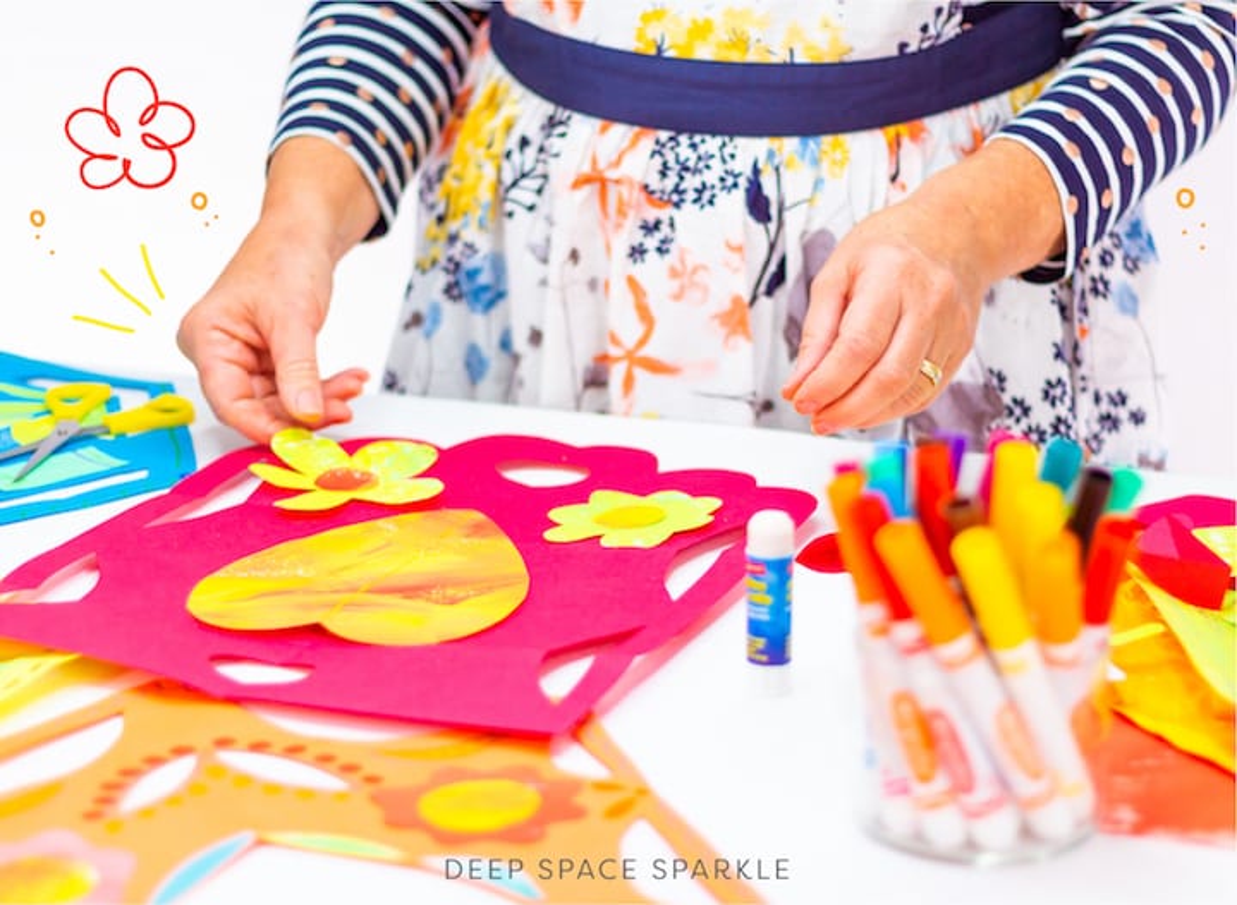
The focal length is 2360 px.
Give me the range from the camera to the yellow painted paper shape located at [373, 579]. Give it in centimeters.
Roughly 115.5 centimeters.
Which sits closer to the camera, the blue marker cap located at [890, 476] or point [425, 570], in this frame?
The blue marker cap located at [890, 476].
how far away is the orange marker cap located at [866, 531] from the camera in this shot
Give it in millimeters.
Roughly 888 millimeters.
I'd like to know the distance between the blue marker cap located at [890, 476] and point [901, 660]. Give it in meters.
Roughly 0.070 meters.
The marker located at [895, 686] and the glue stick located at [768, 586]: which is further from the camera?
The glue stick.
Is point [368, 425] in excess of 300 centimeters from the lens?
Nope.
